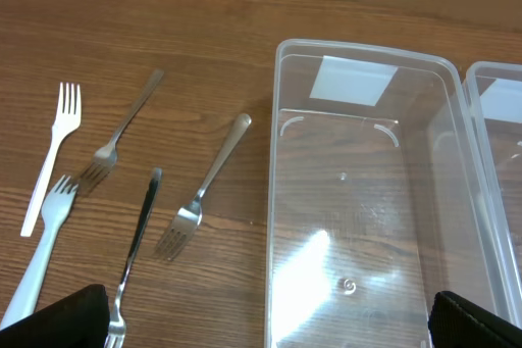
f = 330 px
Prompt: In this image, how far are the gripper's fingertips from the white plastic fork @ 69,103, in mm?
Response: 383 mm from the fingertips.

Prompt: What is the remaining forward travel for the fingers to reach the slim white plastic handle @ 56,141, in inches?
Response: About 10.5 in along the axis.

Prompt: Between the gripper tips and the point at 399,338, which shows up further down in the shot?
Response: The point at 399,338 is further down in the shot.

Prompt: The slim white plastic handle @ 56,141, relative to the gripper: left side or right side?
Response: Looks like left.

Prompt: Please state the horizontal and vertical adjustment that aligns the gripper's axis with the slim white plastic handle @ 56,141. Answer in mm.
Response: Go 232 mm to the left and 42 mm down.

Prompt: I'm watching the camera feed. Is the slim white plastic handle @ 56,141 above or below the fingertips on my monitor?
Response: In the picture, the slim white plastic handle @ 56,141 is above the fingertips.

